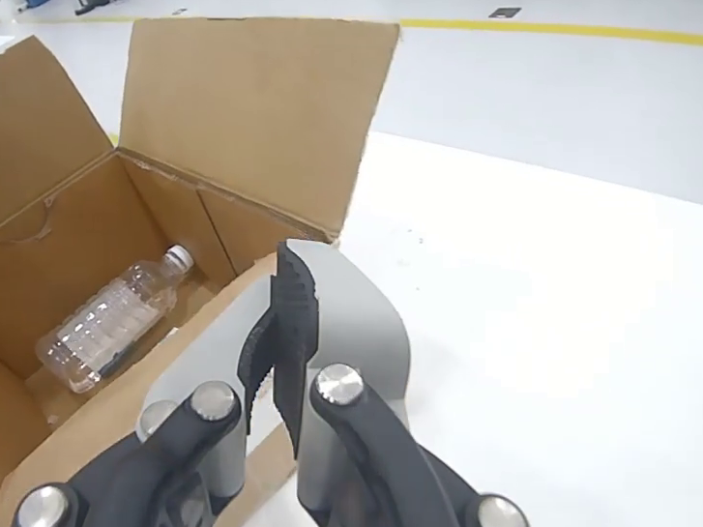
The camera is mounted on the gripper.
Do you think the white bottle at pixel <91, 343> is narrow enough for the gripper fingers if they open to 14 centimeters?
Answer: yes
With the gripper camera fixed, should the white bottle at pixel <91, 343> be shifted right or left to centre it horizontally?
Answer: right
